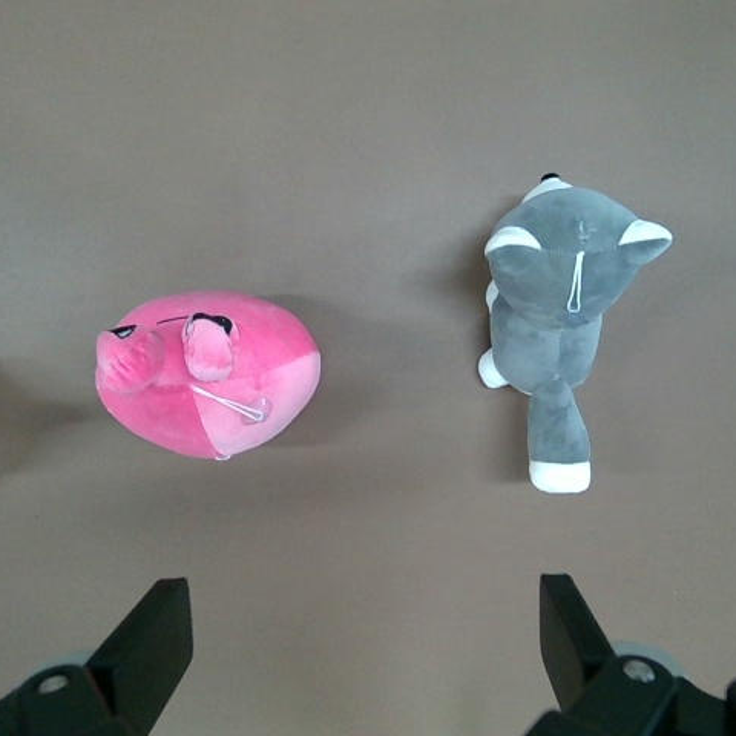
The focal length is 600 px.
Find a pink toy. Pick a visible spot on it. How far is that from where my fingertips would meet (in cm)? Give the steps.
Where the fingertips would meet: at (366, 586), depth ≈ 16.4 cm
Pink toy: at (206, 374), depth ≈ 41.3 cm
Forward = object depth - fingertip depth = 41.3 - 16.4 = 24.9 cm
Right of the fingertips ≈ -12.8 cm
Down from the fingertips ≈ -5.7 cm
Total distance = √(forward² + right² + down²) = √(24.9² + (-12.8)² + (-5.7)²) = 28.6 cm
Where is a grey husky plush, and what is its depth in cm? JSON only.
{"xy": [566, 252], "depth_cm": 43.7}
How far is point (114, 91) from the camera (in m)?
0.566
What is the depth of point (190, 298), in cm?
48.9
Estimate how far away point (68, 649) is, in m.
0.632
